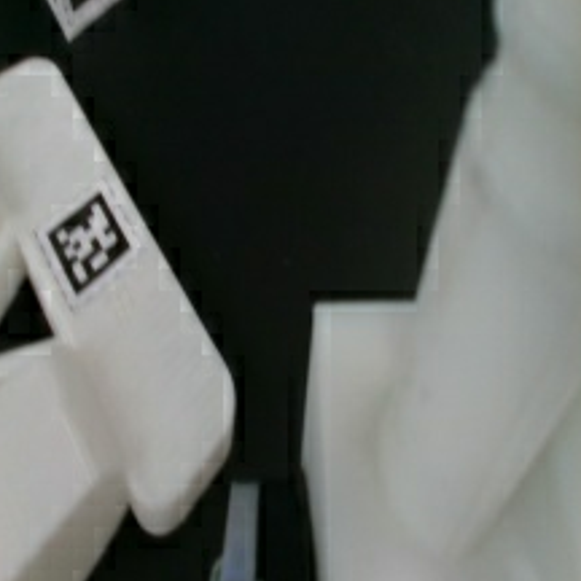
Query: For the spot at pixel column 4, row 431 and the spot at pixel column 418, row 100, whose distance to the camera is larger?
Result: spot at pixel column 418, row 100
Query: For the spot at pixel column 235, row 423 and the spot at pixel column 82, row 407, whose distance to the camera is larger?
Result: spot at pixel column 235, row 423
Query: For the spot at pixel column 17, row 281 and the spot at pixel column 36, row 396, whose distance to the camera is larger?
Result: spot at pixel column 17, row 281
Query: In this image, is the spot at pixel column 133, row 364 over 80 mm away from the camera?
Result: yes
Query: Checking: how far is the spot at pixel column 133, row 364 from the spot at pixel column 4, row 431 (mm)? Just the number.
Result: 35
